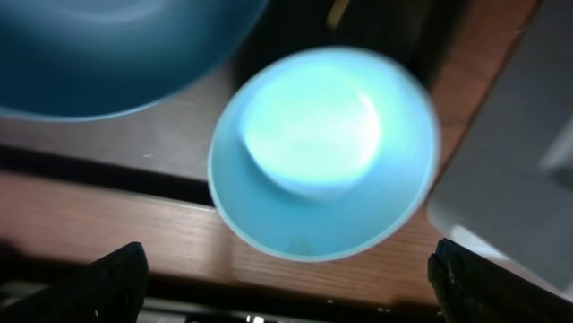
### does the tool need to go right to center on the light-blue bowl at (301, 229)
yes

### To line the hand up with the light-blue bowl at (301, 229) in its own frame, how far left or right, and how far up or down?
Right 11 mm, down 46 mm.

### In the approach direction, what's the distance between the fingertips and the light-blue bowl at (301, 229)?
About 79 mm.

